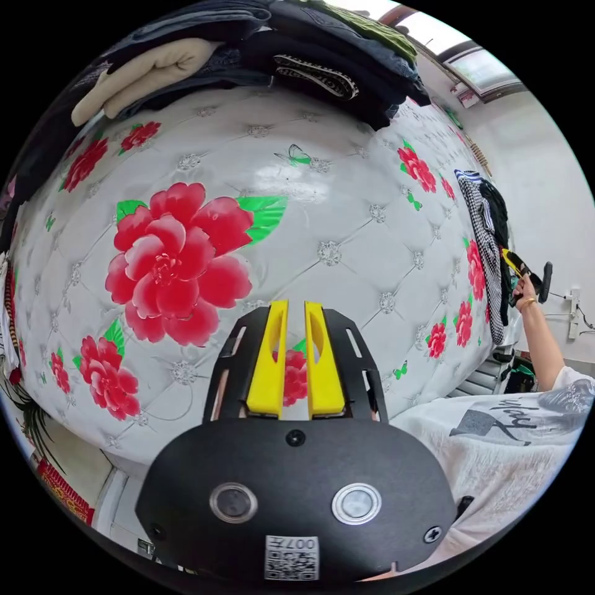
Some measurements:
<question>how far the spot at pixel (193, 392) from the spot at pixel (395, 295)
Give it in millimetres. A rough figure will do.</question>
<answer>about 388 millimeters</answer>
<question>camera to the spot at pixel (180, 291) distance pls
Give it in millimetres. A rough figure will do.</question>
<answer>about 206 millimeters</answer>
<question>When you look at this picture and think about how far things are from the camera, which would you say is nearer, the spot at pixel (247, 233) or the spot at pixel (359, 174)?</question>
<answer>the spot at pixel (247, 233)</answer>
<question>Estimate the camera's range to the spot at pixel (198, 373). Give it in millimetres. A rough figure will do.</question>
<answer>about 214 millimeters</answer>
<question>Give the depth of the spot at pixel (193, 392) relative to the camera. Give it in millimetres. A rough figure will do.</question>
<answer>about 211 millimeters</answer>
